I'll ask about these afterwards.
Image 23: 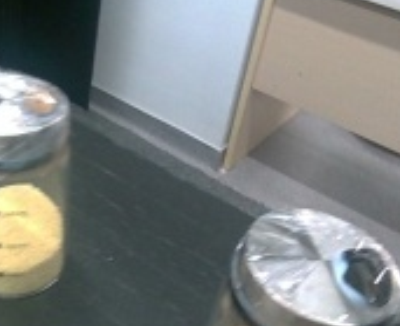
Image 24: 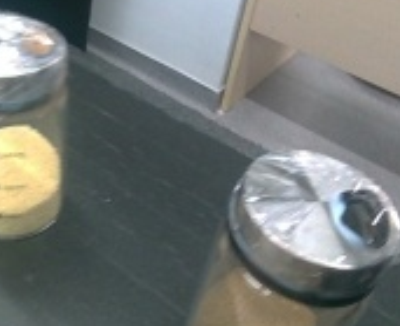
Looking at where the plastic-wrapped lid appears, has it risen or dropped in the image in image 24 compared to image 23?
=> risen
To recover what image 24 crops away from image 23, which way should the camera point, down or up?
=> up
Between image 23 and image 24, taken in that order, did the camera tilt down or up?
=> down
